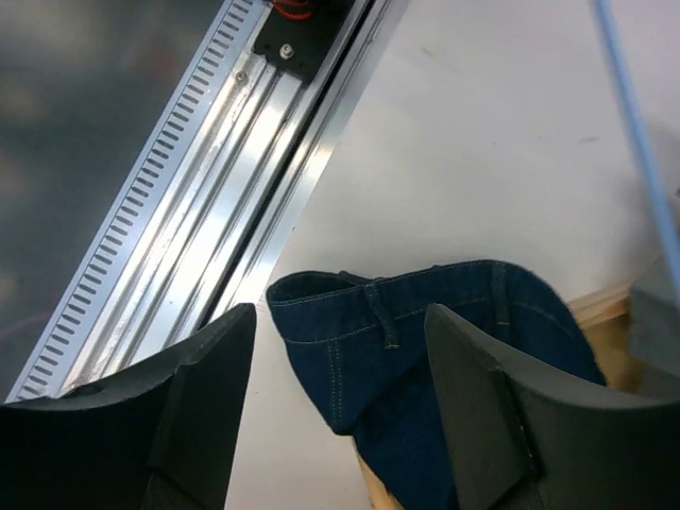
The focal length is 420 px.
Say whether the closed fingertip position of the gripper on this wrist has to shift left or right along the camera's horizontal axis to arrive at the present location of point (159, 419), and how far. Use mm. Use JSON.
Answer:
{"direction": "left", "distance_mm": 31}

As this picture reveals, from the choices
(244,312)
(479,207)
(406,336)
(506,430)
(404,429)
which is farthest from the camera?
(479,207)

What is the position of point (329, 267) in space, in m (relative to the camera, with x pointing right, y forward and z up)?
(-0.015, 0.439, -0.008)

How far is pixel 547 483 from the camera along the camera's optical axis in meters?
0.06

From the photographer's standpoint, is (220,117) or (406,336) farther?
(220,117)

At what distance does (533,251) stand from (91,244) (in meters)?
0.47

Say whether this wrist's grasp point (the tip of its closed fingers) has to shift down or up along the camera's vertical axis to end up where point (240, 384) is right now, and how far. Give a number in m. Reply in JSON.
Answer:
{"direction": "down", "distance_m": 0.019}

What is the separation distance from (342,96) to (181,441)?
0.42m

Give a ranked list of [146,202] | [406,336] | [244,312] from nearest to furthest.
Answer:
[244,312] → [406,336] → [146,202]

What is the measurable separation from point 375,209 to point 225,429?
0.35 meters

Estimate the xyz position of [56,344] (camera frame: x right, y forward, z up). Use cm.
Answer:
(-28.6, 40.9, -8.5)

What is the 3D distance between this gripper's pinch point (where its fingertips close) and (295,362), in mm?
224

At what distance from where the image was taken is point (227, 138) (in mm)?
431

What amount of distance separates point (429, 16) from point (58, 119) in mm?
406

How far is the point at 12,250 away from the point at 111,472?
0.46 m

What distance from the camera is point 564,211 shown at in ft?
1.53

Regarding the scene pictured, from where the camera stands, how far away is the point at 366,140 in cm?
44.7

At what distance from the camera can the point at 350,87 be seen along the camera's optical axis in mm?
447

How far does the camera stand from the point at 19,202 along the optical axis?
0.41 metres

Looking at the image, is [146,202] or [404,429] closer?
[404,429]

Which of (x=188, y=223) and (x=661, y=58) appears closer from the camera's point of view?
(x=188, y=223)

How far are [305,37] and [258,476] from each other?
46.0 centimetres

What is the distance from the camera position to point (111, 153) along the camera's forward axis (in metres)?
0.42

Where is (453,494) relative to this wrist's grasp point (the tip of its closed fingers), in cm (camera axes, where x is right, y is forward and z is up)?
(8.2, 15.6, -15.4)

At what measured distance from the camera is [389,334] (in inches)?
13.75

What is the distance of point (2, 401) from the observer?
40.2 centimetres

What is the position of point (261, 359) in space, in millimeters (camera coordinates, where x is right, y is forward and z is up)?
(-85, 430, -103)
